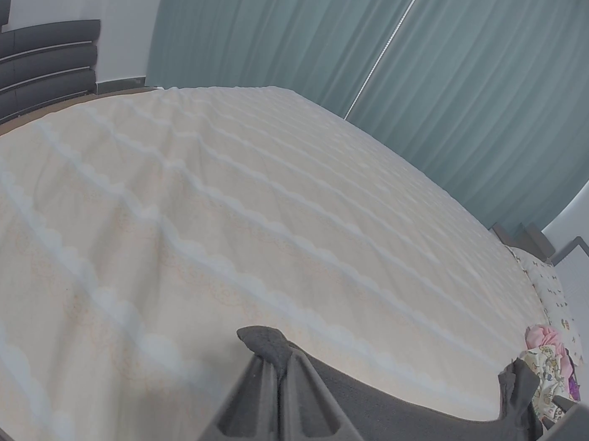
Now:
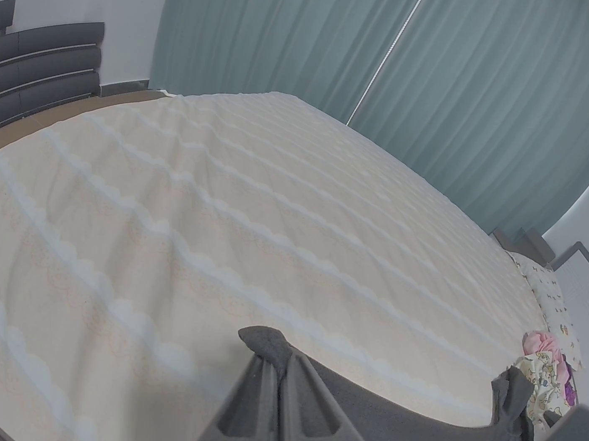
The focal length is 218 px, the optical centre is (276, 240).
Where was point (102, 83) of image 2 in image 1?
[98, 81]
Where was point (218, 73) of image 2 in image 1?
[215, 69]
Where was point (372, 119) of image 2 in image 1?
[371, 113]
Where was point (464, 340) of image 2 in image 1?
[468, 333]
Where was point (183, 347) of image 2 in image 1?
[170, 338]
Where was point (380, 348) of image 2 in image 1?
[383, 340]
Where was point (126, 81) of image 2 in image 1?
[122, 78]
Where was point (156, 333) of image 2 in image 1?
[141, 324]
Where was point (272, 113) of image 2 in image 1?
[269, 105]
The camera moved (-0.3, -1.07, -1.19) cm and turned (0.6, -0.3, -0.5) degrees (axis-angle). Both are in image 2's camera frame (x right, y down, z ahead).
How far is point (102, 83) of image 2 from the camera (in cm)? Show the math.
In image 1: (98, 81)
Lens distortion: too large to triangulate
Depth by eye ~ 115.9 cm
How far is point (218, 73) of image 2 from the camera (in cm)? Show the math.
In image 1: (215, 69)
Lens distortion: too large to triangulate
Depth by eye ~ 128.8 cm
